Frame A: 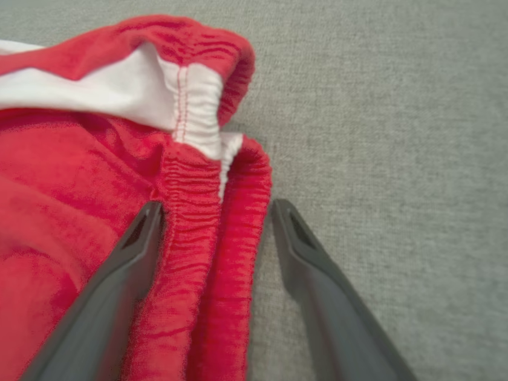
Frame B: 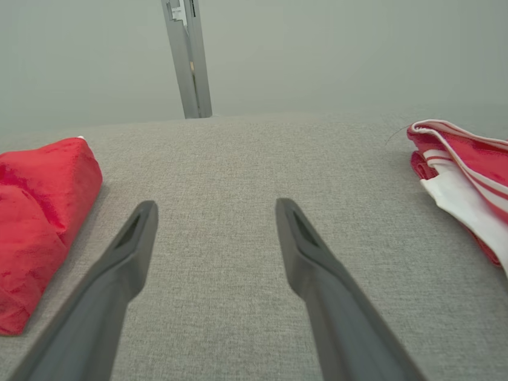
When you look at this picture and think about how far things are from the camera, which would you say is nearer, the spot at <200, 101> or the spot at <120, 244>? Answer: spot at <120, 244>
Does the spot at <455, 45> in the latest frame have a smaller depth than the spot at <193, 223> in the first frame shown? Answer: Nope
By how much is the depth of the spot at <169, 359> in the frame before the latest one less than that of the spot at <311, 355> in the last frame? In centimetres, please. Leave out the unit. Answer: 10.0
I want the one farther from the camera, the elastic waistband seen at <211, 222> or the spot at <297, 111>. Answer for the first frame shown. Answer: spot at <297, 111>
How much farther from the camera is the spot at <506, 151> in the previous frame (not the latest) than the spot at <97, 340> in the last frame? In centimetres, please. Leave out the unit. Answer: 5.0
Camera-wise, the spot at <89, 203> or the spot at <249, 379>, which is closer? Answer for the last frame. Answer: spot at <249, 379>
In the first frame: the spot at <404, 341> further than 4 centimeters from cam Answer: Yep
